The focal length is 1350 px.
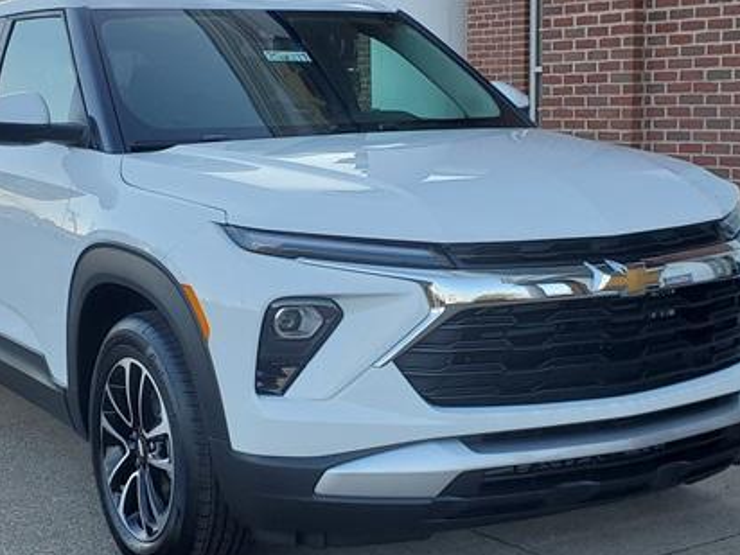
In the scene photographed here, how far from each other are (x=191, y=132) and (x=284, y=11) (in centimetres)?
96

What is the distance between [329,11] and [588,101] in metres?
4.64

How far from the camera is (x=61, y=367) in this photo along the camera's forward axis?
15.2 ft

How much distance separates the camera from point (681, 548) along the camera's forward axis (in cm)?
445

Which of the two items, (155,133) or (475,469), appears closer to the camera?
(475,469)

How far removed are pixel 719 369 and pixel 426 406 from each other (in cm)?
102

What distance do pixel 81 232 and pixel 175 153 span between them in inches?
15.8

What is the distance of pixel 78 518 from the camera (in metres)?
4.80

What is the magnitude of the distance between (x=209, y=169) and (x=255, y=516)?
1.08 m

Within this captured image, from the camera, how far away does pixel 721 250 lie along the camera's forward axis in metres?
3.96

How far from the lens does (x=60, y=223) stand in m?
4.53

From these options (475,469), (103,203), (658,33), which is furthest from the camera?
(658,33)

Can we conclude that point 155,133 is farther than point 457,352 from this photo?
Yes

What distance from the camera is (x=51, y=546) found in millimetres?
4513

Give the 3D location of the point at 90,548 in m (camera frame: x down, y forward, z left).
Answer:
(0.91, 4.49, 0.94)

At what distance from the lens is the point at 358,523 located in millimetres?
3541

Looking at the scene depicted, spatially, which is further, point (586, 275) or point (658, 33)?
point (658, 33)

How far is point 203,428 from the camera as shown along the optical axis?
12.3ft

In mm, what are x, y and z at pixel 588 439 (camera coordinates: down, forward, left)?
(432, 3632, -582)

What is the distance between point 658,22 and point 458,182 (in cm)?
591

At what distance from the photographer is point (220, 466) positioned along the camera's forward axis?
3680 millimetres

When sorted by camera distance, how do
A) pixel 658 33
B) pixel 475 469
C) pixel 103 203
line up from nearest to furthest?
pixel 475 469
pixel 103 203
pixel 658 33

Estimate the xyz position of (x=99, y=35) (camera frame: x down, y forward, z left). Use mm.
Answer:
(-880, 4831, 980)
